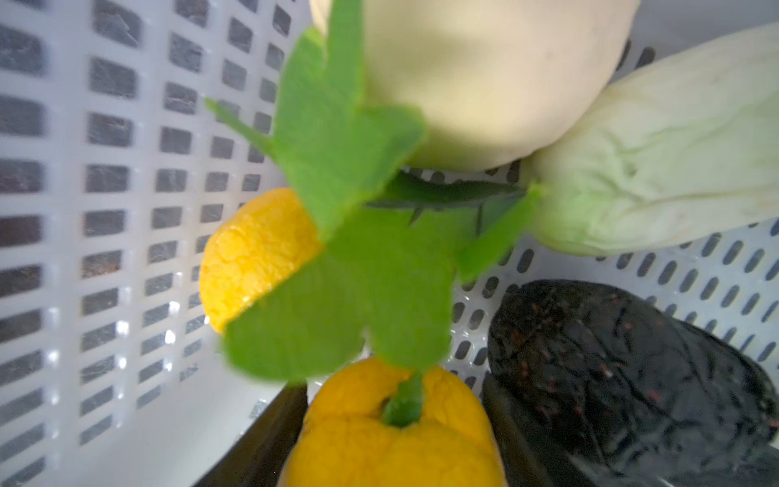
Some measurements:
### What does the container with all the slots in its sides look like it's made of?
It looks like it's made of white plastic.

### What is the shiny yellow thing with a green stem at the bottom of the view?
It looks like a yellow bell pepper.

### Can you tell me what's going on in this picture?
A close-up view into a white slotted basket shows a yellow bell pepper between dark gripper fingers, with a green leafy piece, a wrinkled yellow-orange item, a dark bumpy oblong item and pale produce around it.

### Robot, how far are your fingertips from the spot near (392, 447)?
33 mm

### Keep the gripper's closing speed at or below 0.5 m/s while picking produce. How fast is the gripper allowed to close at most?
It may close at no more than 0.5 m/s.

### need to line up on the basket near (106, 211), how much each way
left by 70 mm, then up by 62 mm

